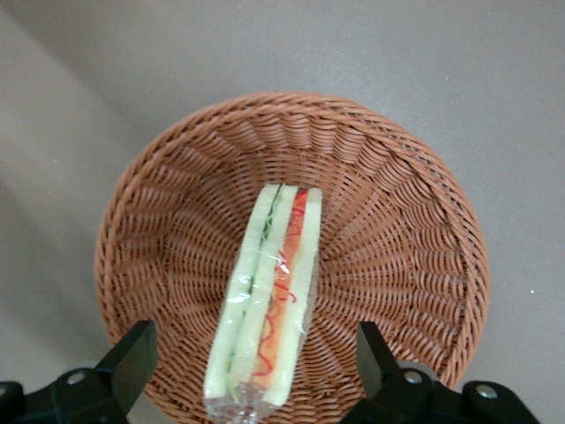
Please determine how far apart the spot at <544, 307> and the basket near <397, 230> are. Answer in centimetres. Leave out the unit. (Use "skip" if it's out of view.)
15.1
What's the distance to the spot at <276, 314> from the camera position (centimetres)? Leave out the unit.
20.7
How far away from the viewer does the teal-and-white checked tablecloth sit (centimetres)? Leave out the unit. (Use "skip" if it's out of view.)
skip
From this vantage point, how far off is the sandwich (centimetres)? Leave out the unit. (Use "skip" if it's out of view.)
20.9
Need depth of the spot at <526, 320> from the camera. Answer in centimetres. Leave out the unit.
29.9
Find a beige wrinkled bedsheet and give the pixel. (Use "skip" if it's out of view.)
skip
